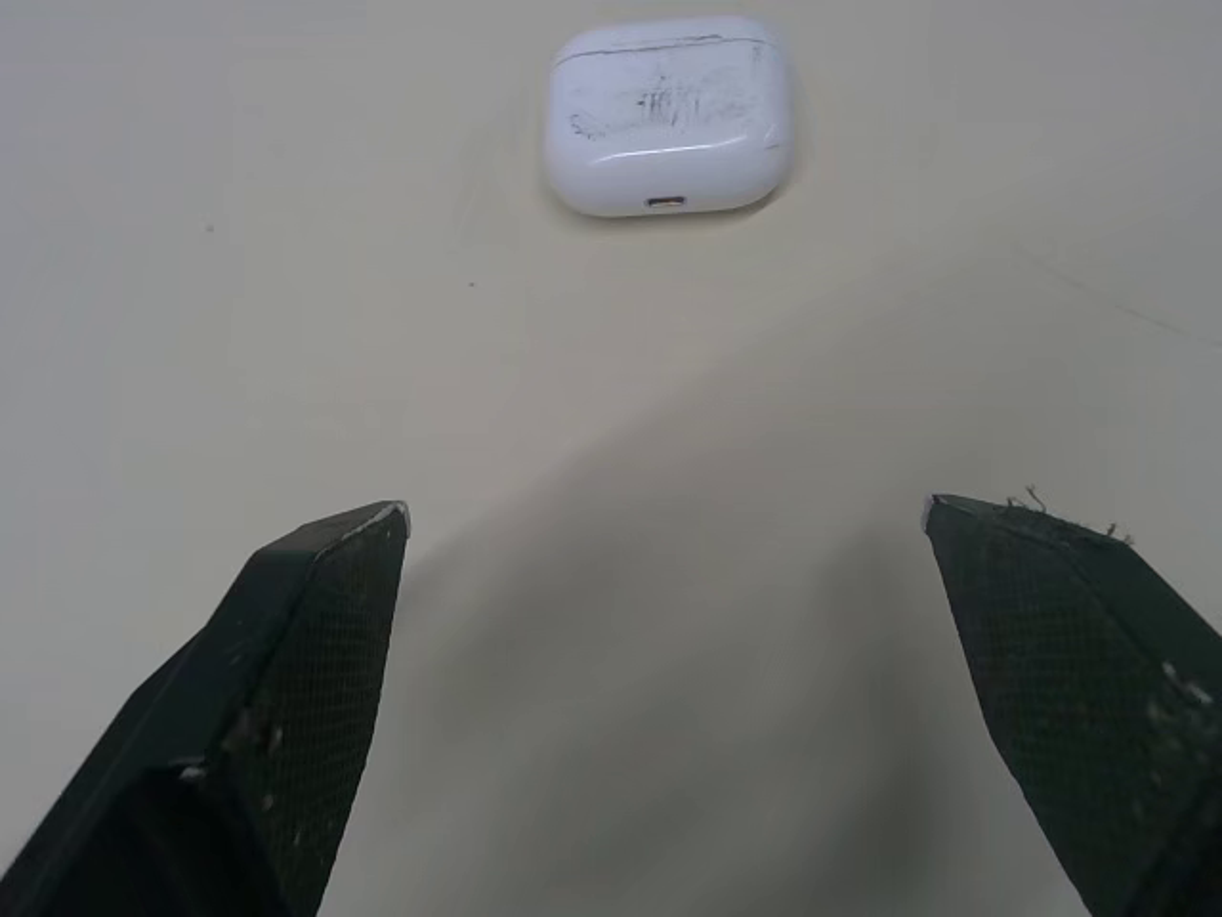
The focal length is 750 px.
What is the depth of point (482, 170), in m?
0.17
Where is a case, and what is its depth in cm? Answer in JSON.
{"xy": [665, 117], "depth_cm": 14.1}
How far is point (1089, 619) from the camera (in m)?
0.07
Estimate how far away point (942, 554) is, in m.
0.10
